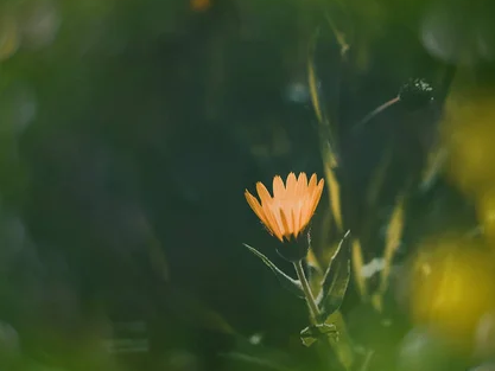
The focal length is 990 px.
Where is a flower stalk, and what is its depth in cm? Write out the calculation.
Pixel: (308, 294)
Edges: (297, 261), (317, 322)
Apparent span = sqrt((317 - 297)**2 + (322 - 261)**2) = 64 px
True span ~ 2.5 cm
Depth = focal length * true span / apparent span = 990 * 2.5 / 64 = 38.7 cm
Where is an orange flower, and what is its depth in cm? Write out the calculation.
Pixel: (286, 204)
Edges: (260, 219), (323, 183)
Apparent span = sqrt((323 - 260)**2 + (219 - 183)**2) = 73 px
True span ~ 2.8 cm
Depth = focal length * true span / apparent span = 990 * 2.8 / 73 = 38.0 cm
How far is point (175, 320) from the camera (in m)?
0.39
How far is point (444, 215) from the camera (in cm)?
38.0
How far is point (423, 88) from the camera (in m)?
0.38
